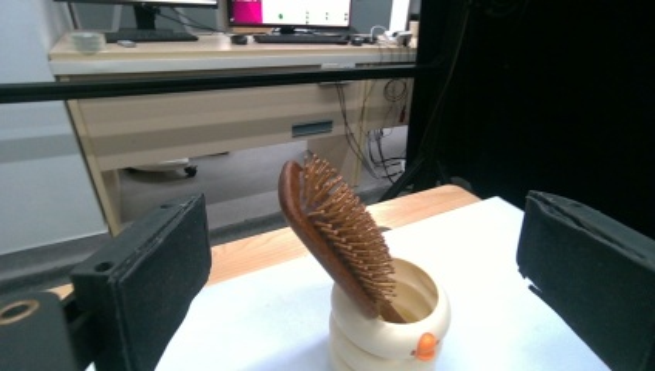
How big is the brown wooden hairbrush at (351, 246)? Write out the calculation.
Physical size ≈ 12.2 cm
Edge pixels: (286, 165), (391, 296)
Size in pixels = √((391 − 286)² + (296 − 165)²) = 168 px
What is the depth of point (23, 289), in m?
1.151
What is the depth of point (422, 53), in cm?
135.6
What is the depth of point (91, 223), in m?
1.306
